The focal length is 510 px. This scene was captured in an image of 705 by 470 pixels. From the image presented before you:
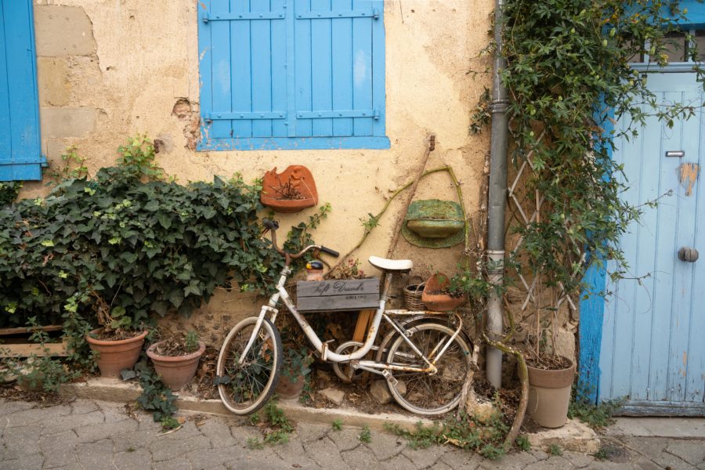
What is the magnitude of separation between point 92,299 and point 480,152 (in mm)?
3175

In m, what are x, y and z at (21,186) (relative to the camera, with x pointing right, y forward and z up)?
(-2.70, 4.14, 0.39)

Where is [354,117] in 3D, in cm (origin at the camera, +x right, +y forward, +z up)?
(2, 396, 91)

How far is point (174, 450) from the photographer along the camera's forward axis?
10.6 feet

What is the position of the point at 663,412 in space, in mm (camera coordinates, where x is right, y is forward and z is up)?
(2431, 3965, -1385)

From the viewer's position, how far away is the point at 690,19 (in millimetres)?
3699

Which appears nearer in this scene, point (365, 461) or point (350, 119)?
point (365, 461)

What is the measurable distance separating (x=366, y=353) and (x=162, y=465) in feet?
4.96

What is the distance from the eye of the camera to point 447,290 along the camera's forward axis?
3.79 metres

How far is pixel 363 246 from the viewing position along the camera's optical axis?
4035 millimetres

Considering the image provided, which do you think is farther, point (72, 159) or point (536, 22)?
point (72, 159)

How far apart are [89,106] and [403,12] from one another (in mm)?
2615

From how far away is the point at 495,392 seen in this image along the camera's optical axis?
147 inches

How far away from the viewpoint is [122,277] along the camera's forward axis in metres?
3.84

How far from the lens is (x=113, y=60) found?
4086 millimetres

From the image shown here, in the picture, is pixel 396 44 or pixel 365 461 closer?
pixel 365 461

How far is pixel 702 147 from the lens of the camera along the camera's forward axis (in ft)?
12.5

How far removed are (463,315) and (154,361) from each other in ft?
7.79

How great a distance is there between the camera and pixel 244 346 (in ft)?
12.6

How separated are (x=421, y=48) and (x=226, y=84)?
5.07ft

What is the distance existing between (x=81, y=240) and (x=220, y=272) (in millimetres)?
1030
